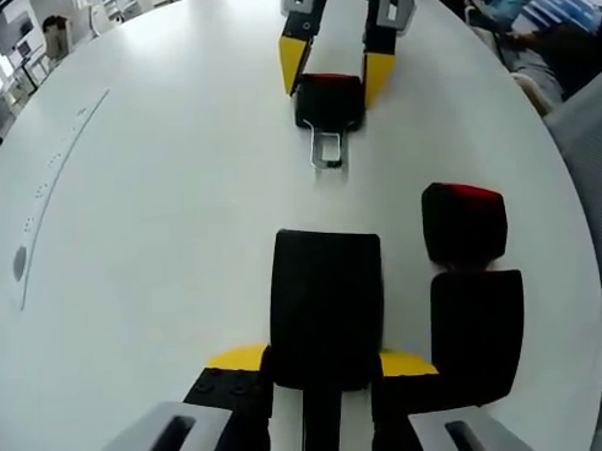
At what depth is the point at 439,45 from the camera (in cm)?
24.7

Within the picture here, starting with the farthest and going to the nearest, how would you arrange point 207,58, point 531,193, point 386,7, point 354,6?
1. point 354,6
2. point 207,58
3. point 531,193
4. point 386,7

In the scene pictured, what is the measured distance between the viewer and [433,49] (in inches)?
9.50

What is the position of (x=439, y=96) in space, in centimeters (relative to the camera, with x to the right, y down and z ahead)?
(13.4, -12.6, 20.3)

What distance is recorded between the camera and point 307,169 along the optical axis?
173 millimetres

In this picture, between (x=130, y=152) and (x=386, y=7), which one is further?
(x=130, y=152)

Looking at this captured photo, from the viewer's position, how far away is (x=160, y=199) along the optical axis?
17.0cm

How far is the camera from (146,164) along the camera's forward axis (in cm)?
18.5

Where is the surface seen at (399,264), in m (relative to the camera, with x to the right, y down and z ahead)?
(0.058, 0.023, 0.145)

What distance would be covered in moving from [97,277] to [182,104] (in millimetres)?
171

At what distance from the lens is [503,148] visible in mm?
178

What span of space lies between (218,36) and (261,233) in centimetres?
29.9

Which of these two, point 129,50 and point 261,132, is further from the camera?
point 129,50

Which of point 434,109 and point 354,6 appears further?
point 354,6

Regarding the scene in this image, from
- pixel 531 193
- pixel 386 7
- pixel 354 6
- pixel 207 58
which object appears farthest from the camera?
pixel 354 6

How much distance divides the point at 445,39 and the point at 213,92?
1.063 feet

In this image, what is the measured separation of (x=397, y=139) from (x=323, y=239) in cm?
12.1

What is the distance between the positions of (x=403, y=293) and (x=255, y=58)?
10.42 inches

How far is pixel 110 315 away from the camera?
0.137 m

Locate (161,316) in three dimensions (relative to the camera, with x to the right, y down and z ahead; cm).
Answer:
(-8.7, 5.7, 13.7)

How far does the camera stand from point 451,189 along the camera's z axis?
0.129m

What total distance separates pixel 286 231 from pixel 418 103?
180 mm

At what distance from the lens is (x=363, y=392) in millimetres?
116
